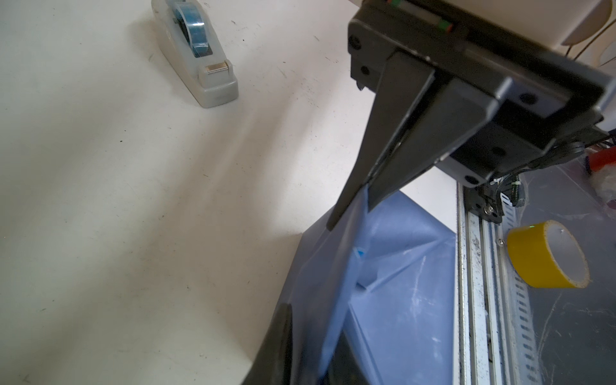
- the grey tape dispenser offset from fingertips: left: 12.3 cm / up: 10.8 cm / forward: 22.5 cm
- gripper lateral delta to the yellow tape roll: right: 34.6 cm
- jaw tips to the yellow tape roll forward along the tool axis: 16.9 cm
